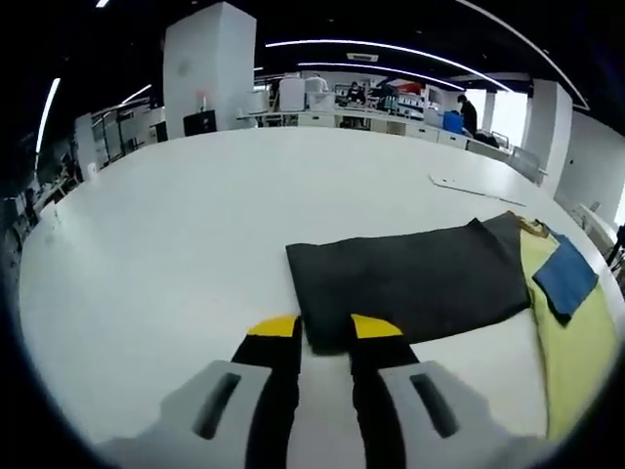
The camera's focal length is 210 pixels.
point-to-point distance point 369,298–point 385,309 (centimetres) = 1.4
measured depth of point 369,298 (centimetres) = 14.2
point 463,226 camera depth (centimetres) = 22.9
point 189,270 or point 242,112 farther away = point 242,112
